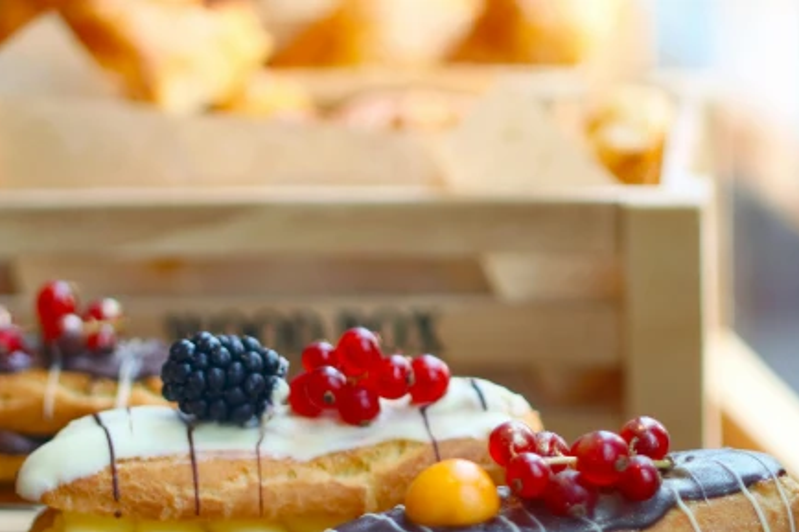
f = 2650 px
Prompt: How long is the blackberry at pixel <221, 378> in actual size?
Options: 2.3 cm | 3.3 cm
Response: 3.3 cm

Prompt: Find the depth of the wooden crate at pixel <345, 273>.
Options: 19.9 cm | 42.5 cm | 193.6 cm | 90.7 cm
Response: 90.7 cm

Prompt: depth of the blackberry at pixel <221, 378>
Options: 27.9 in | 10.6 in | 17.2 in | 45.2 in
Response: 27.9 in

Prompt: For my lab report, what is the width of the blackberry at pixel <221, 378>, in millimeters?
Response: 23 mm.

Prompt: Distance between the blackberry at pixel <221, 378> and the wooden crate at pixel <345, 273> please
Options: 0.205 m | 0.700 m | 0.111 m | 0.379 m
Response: 0.205 m

